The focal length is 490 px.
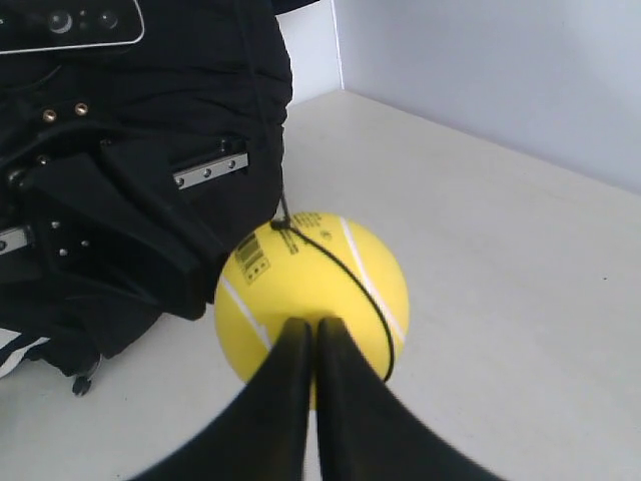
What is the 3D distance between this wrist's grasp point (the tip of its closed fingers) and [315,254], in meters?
0.02

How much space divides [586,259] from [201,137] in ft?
1.31

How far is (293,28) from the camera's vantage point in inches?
39.75

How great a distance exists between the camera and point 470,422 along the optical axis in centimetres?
35.4

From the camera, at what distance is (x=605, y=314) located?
41.7 cm

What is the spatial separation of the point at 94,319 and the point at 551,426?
0.36m

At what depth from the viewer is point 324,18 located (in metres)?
1.03

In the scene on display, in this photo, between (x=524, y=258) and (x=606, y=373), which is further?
(x=524, y=258)

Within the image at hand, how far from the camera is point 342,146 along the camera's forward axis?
2.710ft

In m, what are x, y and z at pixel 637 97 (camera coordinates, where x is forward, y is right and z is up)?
(0.526, 0.336, 0.129)

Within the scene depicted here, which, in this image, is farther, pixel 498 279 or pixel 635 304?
pixel 498 279

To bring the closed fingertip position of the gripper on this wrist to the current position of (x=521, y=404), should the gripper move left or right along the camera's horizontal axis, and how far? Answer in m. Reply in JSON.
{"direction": "right", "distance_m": 0.146}

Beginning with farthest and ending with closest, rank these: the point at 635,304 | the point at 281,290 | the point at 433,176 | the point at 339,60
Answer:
the point at 339,60
the point at 433,176
the point at 635,304
the point at 281,290

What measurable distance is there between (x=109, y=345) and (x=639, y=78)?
23.00 inches

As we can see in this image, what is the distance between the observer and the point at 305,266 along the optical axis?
4.69 inches

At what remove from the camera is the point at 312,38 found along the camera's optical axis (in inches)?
40.91

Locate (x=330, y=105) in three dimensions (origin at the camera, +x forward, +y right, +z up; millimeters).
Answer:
(1020, 23, 236)

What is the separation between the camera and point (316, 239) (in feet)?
0.41

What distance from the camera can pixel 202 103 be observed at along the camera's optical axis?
1.673 feet

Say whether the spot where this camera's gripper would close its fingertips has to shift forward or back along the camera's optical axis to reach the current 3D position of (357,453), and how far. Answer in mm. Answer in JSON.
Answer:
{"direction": "back", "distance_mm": 55}

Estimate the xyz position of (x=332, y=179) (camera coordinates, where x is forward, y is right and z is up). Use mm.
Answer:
(726, 19, 59)

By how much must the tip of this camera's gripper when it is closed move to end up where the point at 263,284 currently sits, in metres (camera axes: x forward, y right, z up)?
(-0.001, -0.013, 0.016)

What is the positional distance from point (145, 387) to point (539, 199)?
1.539 feet

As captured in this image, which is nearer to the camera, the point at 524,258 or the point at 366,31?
the point at 524,258

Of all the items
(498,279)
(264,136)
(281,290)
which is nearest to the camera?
(281,290)

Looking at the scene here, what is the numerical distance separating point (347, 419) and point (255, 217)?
52.5 centimetres

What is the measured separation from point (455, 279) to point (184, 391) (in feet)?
0.90
